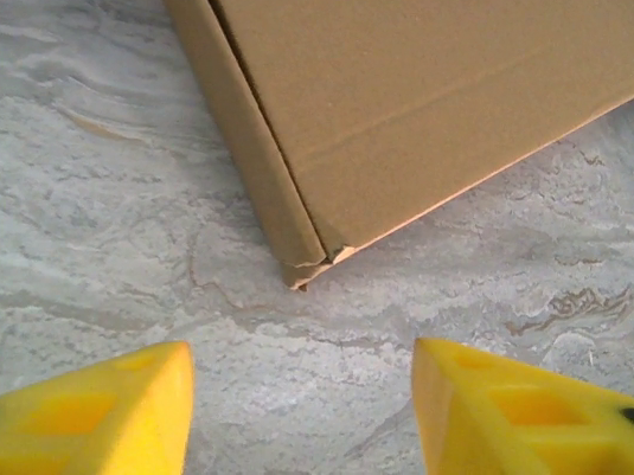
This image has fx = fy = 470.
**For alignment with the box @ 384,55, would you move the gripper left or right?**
right

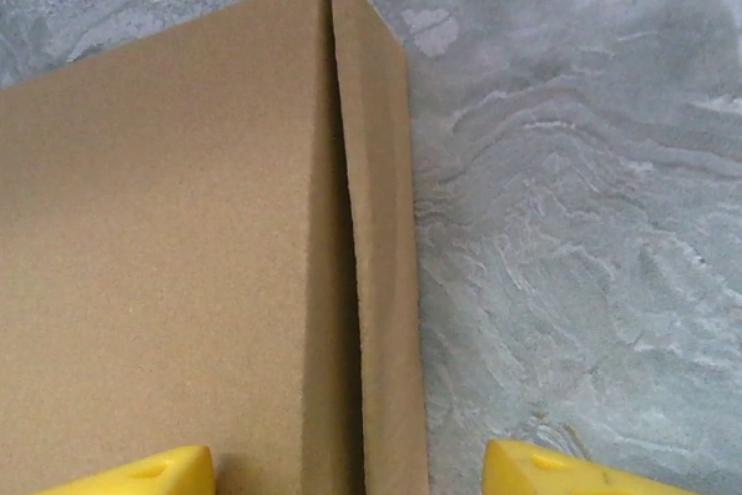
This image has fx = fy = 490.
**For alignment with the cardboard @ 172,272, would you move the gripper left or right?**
left

